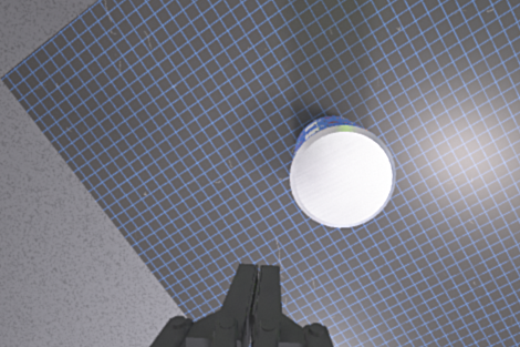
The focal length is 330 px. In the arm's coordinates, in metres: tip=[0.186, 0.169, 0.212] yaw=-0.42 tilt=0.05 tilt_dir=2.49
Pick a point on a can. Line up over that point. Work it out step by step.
Can: at (341, 173)
Going straight down, the gripper lands at: (286, 174)
Offset right in the picture ~ 0.042 m
Offset up in the picture ~ 0.030 m
Picture right, in the arm's axes = (cos(yaw), sin(yaw)) = (cos(-0.42), sin(-0.42)) = (0.913, -0.408)
Picture up, in the arm's axes = (-sin(yaw), cos(yaw)) = (0.408, 0.913)
Move = offset right * picture right + offset up * picture up = 0.042 * (0.913, -0.408) + 0.030 * (0.408, 0.913) = (0.051, 0.010) m
Target = tip + move = (0.186, 0.169) + (0.051, 0.010) = (0.237, 0.179) m
Length of the move = sqrt(0.051**2 + 0.010**2) = 0.052 m
Lined up before the move (within 0.02 m)? 0.052 >= 0.02, so no
